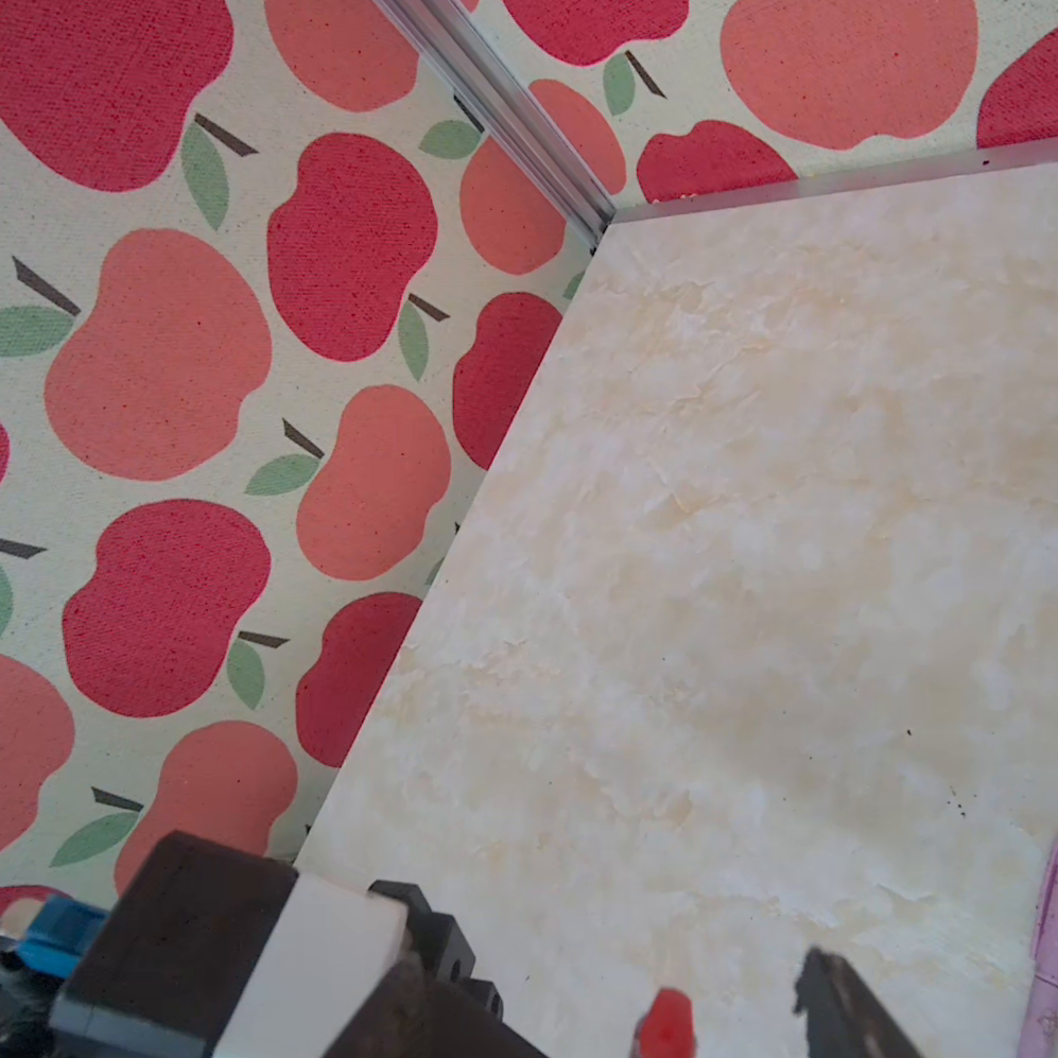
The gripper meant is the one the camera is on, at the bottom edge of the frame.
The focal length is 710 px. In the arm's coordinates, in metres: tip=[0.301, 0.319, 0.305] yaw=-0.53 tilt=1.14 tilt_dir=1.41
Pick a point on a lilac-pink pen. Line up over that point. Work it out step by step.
Lilac-pink pen: pixel (1056, 976)
Spot straight below the gripper: (1043, 1026)
Offset right in the image ~ 0.010 m
Offset up in the image ~ 0.016 m
Image right, in the arm's axes = (cos(yaw), sin(yaw)) = (cos(-0.53), sin(-0.53)) = (0.863, -0.506)
Image up, in the arm's axes = (-sin(yaw), cos(yaw)) = (0.506, 0.863)
Move = offset right * image right + offset up * image up = 0.010 * (0.863, -0.506) + 0.016 * (0.506, 0.863) = (0.017, 0.009) m
Target = tip + move = (0.301, 0.319) + (0.017, 0.009) = (0.318, 0.328) m
Length of the move = sqrt(0.017**2 + 0.009**2) = 0.019 m
Lined up before the move (within 0.02 m)? 0.019 < 0.02, so yes
